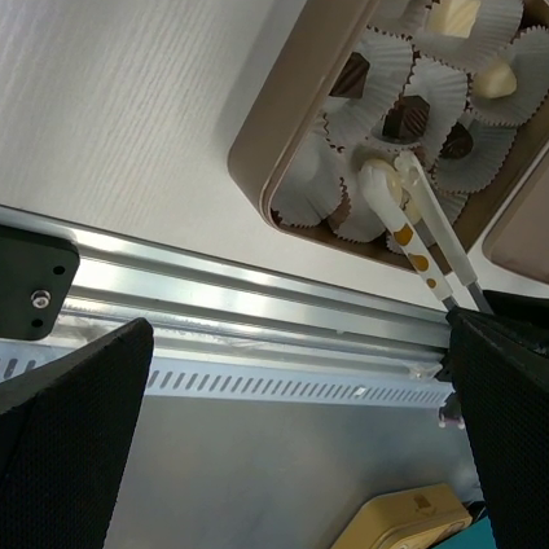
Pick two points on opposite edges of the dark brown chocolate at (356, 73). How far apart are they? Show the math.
True size ≈ 2.5 cm
Opposite edges: (344, 97), (364, 58)
Size in the image = √((364 - 344)² + (97 - 58)²) = 44 px
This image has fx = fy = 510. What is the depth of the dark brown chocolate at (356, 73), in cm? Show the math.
Distance from the camera = focal length × true size / size in the image = 510 × 2.5 / 44 = 29.0 cm
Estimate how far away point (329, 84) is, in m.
0.253
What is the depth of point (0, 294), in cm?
29.0
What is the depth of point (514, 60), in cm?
36.1
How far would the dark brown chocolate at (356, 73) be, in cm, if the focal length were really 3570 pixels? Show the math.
Distance from the camera = focal length × true size / size in the image = 3570 × 2.5 / 44 = 202.8 cm
